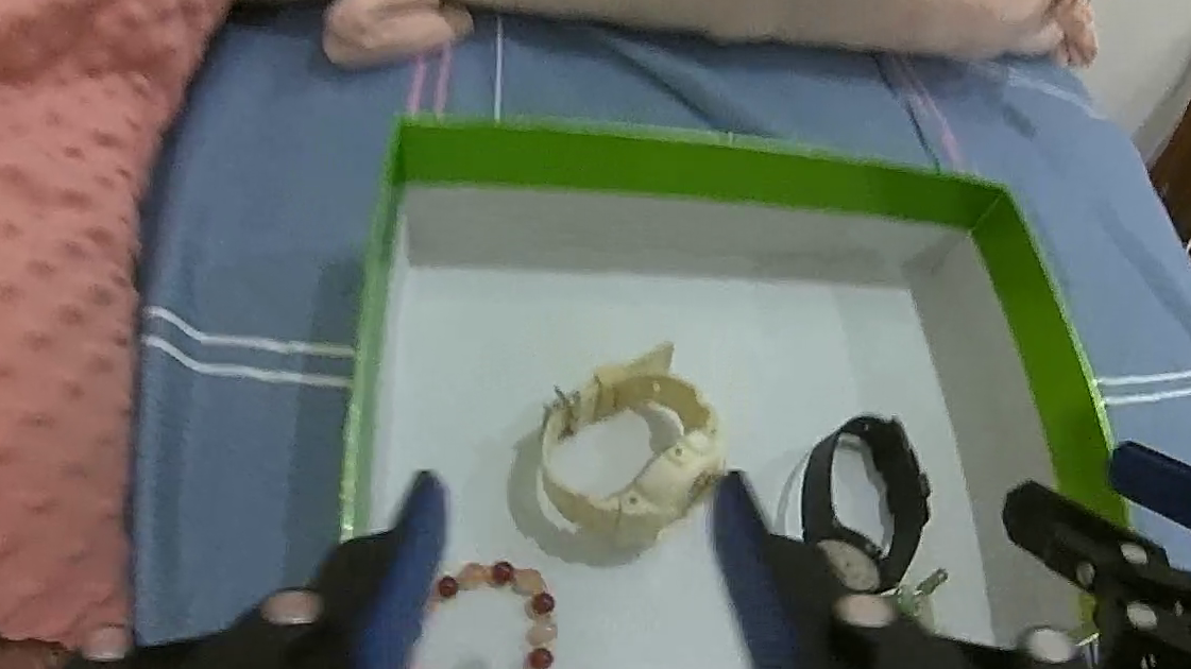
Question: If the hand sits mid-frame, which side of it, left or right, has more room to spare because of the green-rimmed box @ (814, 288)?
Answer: left

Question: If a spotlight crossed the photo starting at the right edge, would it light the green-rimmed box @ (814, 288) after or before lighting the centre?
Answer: before

